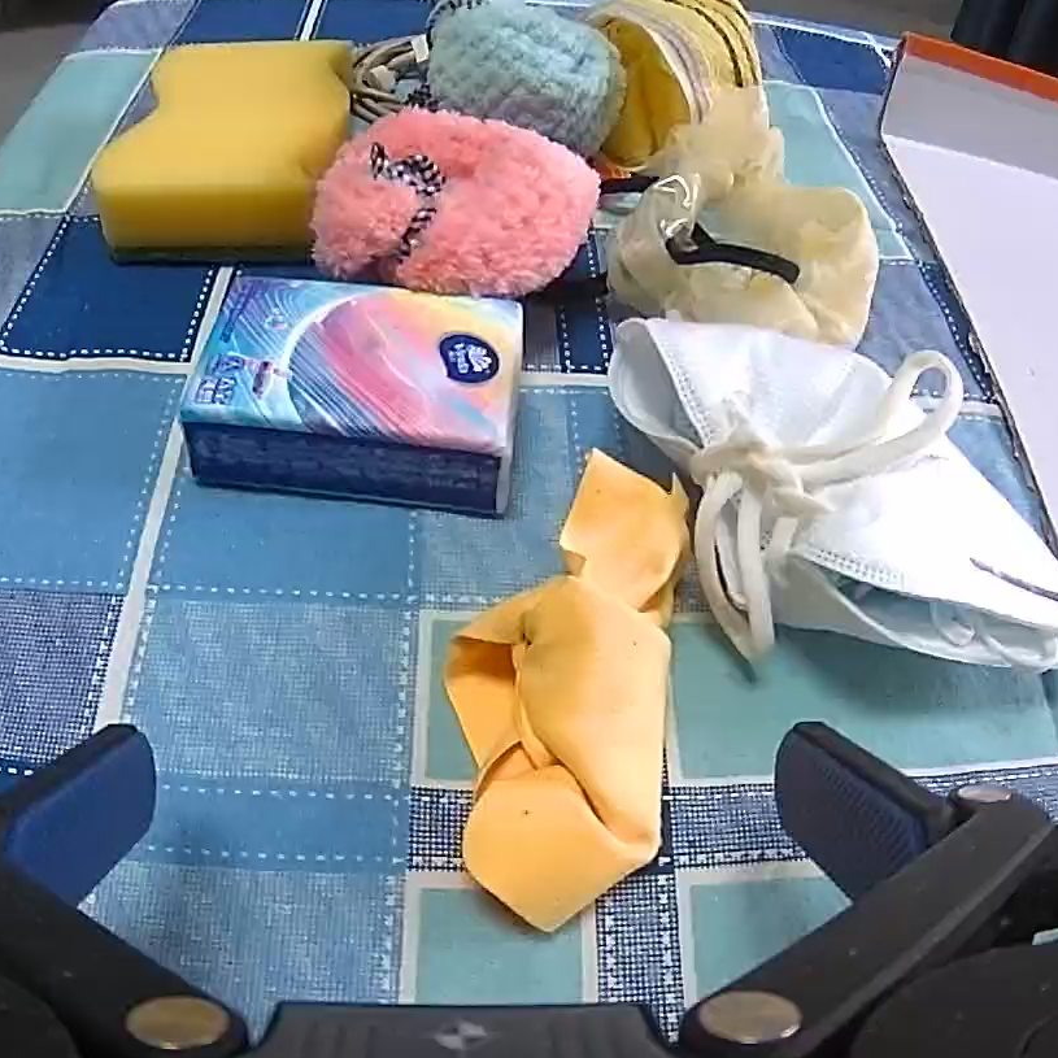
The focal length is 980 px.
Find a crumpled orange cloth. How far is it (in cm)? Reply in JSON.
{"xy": [577, 731], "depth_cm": 16.2}
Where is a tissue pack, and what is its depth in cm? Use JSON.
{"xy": [362, 393], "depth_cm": 20.6}
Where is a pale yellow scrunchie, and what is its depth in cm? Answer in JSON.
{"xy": [758, 238], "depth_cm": 24.8}
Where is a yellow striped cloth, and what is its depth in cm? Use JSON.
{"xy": [680, 56], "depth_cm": 26.7}
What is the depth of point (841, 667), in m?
0.190
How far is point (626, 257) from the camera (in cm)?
24.3
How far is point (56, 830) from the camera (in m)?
0.101
